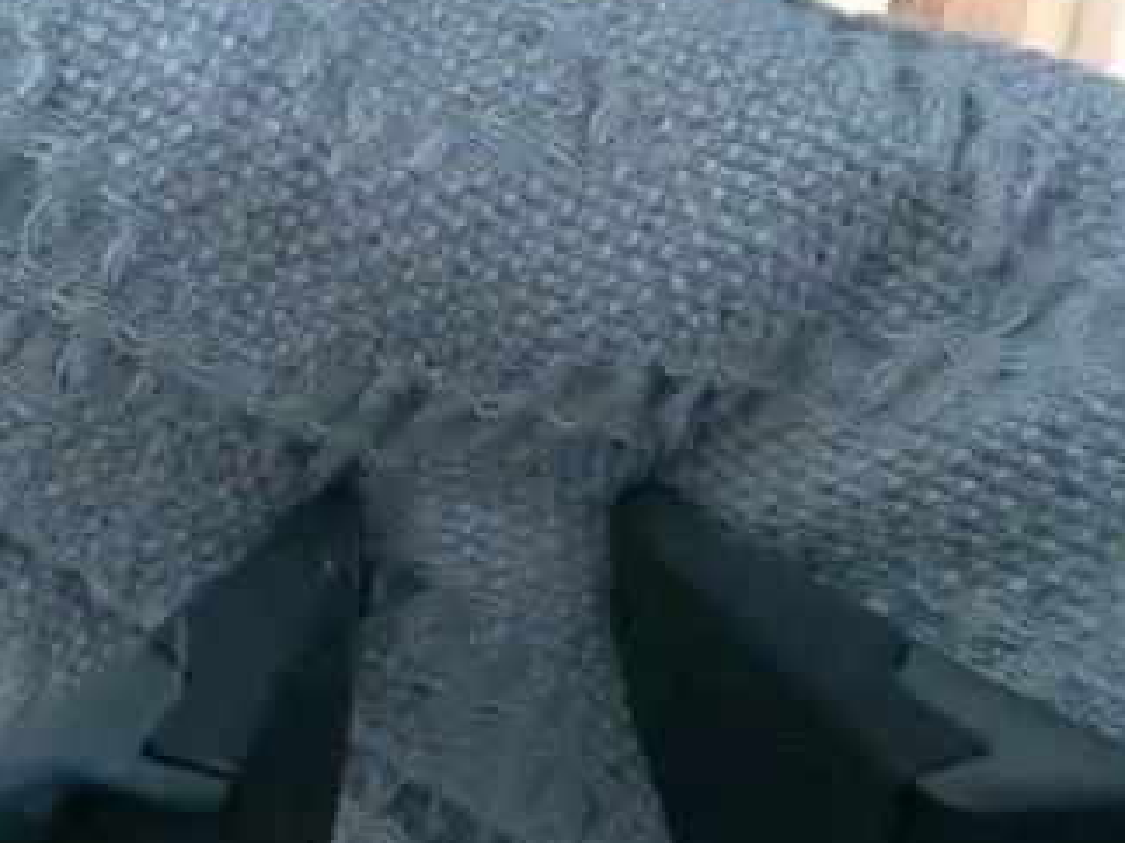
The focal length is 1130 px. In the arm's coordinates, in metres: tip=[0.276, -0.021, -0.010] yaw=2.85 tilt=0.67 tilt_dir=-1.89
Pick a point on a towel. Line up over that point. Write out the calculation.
Towel: at (492, 562)
Where the gripper would land: (500, 559)
Error right in the picture ≈ -0.002 m
Error up in the picture ≈ -0.002 m
Picture right, in the arm's axes = (cos(yaw), sin(yaw)) = (cos(2.85), sin(2.85)) = (-0.958, 0.287)
Picture up, in the arm's axes = (-sin(yaw), cos(yaw)) = (-0.287, -0.958)
Move = error right · picture right + error up · picture up = -0.002 · (-0.958, 0.287) + (-0.002) · (-0.287, -0.958) = (0.002, 0.001) m
New position = tip + move = (0.276, -0.021) + (0.002, 0.001) = (0.278, -0.020) m
Distance to move = √(0.002² + 0.001²) = 0.002 m
Lined up before the move (within 0.02 m)? 0.002 < 0.02, so yes
